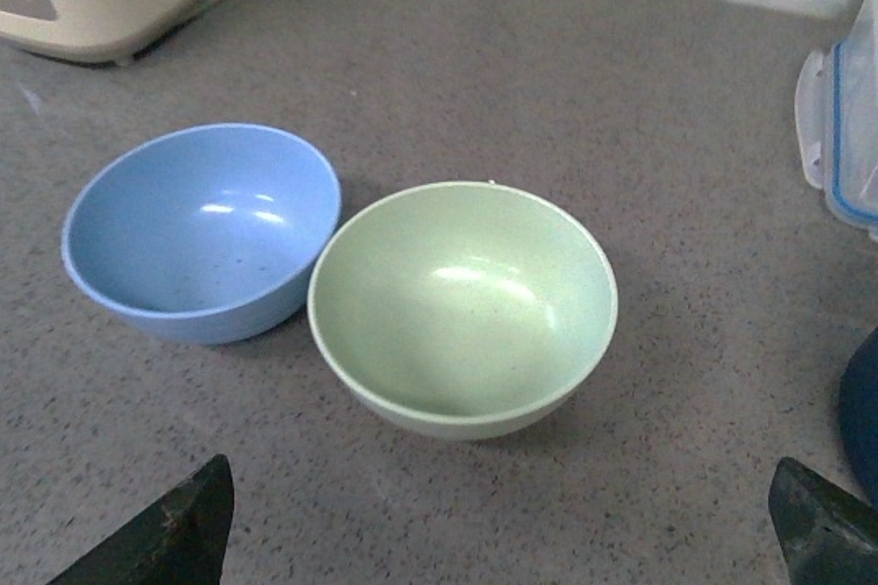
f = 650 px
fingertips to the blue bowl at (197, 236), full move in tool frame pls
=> 14.5 cm to the left, then 7.1 cm down, then 27.1 cm forward
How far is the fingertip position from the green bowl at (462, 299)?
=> 24.6 cm
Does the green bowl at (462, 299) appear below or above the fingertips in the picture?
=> Above
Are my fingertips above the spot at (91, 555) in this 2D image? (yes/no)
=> Yes
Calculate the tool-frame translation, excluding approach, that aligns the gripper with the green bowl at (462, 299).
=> 0.5 cm to the right, then 8.9 cm down
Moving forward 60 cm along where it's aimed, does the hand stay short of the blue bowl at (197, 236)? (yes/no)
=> No
